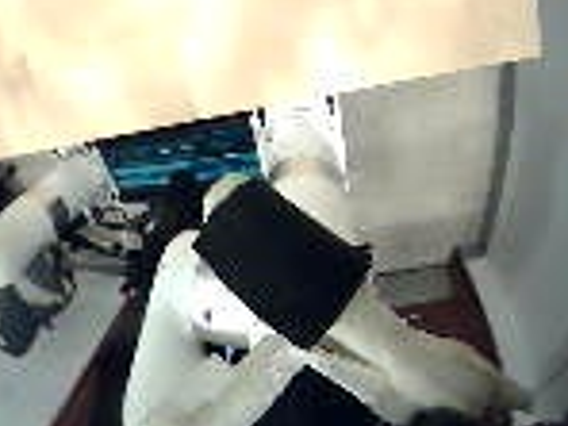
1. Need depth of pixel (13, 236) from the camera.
Around 33.3 cm.
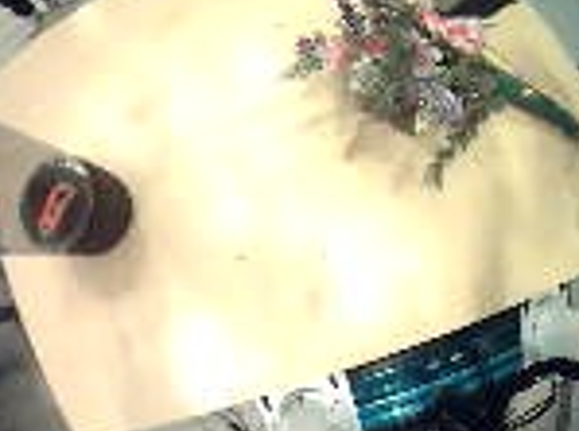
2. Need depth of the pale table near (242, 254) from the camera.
Around 36.5 cm.
